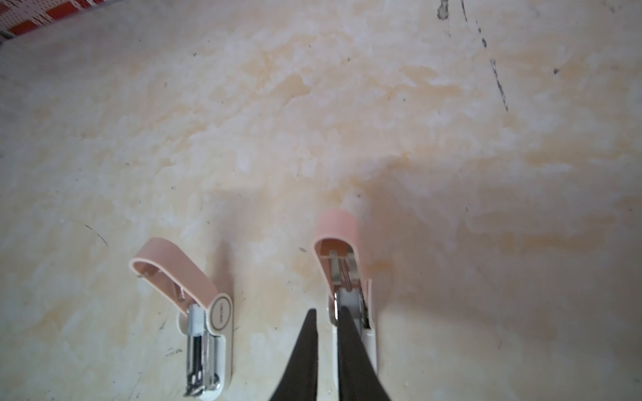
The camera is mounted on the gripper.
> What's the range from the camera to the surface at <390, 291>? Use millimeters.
Around 150 millimeters.
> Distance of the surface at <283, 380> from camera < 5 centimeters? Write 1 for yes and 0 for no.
0
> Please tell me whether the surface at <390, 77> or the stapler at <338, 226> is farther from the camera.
The surface at <390, 77>.
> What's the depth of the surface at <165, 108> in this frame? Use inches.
Around 10.0 inches.
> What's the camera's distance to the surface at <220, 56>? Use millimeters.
Around 251 millimeters.
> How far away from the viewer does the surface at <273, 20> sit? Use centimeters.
Around 24.2 centimeters.
